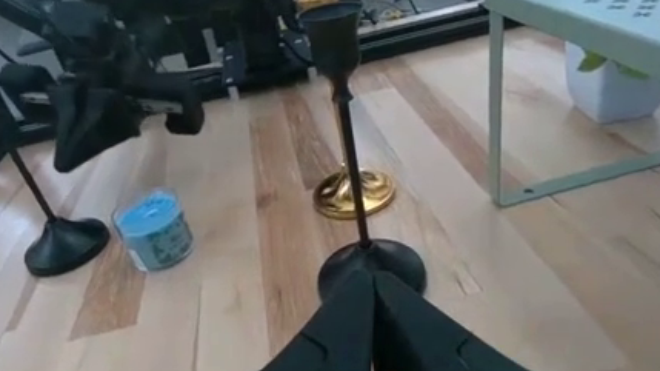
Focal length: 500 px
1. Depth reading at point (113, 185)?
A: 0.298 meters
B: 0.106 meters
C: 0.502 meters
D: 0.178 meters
C
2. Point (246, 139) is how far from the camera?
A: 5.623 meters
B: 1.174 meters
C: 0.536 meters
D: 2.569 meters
C
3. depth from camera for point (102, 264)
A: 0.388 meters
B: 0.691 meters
A
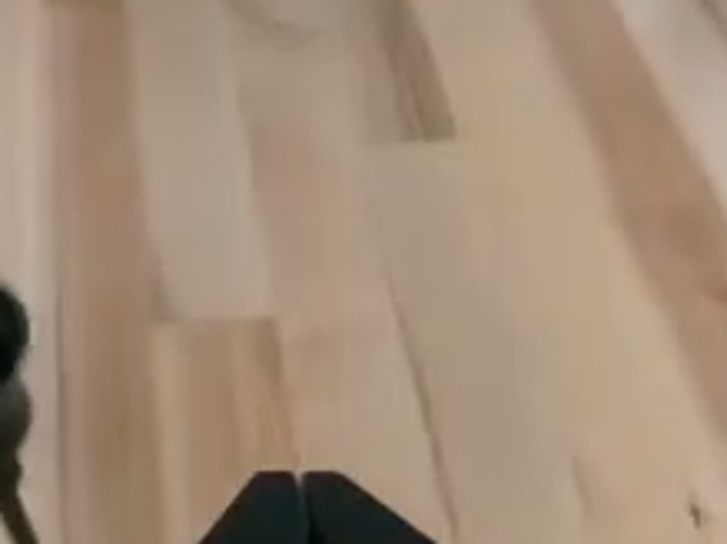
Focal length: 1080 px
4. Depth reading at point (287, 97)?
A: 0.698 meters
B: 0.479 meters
B
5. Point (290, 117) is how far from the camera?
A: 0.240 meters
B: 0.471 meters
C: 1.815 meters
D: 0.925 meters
B
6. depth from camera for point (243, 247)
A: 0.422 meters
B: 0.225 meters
A
